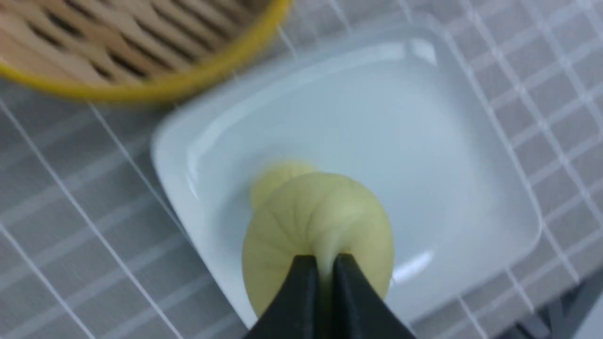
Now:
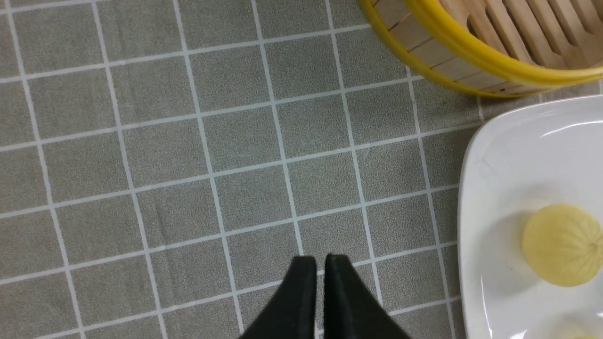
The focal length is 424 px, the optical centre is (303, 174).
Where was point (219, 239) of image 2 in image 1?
out of view
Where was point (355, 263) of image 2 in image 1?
[111, 281]
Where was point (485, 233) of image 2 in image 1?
[217, 209]
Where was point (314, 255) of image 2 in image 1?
[69, 290]
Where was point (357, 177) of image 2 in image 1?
[78, 207]
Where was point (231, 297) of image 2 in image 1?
out of view
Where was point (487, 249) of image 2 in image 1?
[225, 222]
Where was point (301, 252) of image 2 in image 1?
[56, 291]
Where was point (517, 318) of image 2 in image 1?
hidden
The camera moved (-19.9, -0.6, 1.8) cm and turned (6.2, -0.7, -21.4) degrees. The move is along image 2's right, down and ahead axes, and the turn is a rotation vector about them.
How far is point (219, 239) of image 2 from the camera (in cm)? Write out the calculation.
In image 1: out of view, so can't triangulate
Depth by eye ~ 27.9 cm
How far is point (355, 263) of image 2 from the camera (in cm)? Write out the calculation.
In image 1: (111, 281)
Lens distortion: small
With the camera's turn undone = (111, 281) rotated by (-6.2, 0.7, 21.4) degrees = (78, 250)
Parallax in x = 78 - 355 = -277 px
Pixels from centre = 78 - 303 = -225 px
Depth = (focal length * move right - pixels from centre * move ahead) / parallax = (424 * (-19.9) - (-225) * 1.8) / (-277) = (-8437.6 - (-405)) / (-277) = -8032.6 / (-277) = 29.0 cm
